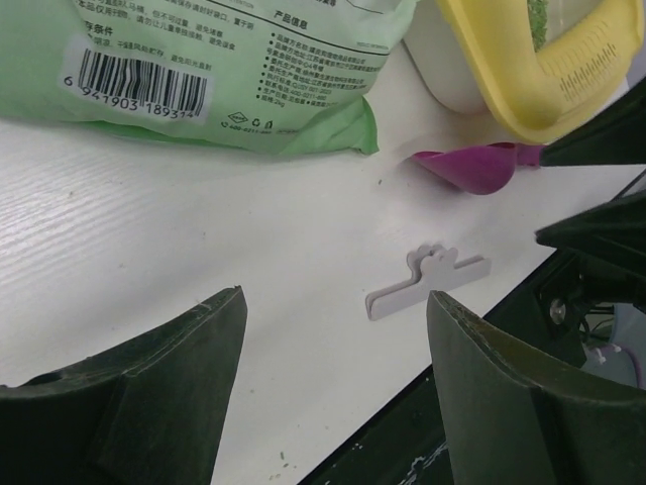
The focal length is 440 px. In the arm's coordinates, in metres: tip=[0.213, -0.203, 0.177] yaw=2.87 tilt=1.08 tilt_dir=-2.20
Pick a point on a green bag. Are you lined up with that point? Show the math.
Green bag: pixel (233, 73)
Going straight down, the gripper lands at: (208, 289)
Offset right in the picture ≈ -0.009 m (as if seen from straight overhead; perspective puts the point's pixel right of the landing spot)
Offset up in the picture ≈ 0.118 m
Picture right, in the arm's axes = (cos(yaw), sin(yaw)) = (cos(2.87), sin(2.87)) = (-0.963, 0.268)
Picture up, in the arm's axes = (-sin(yaw), cos(yaw)) = (-0.268, -0.963)
Move = offset right * picture right + offset up * picture up = -0.009 * (-0.963, 0.268) + 0.118 * (-0.268, -0.963) = (-0.023, -0.116) m
New position = tip + move = (0.213, -0.203) + (-0.023, -0.116) = (0.190, -0.319) m
Length of the move = sqrt((-0.023)^2 + (-0.116)^2) = 0.118 m
Lined up (within 0.02 m)? 0.118 >= 0.02, so no
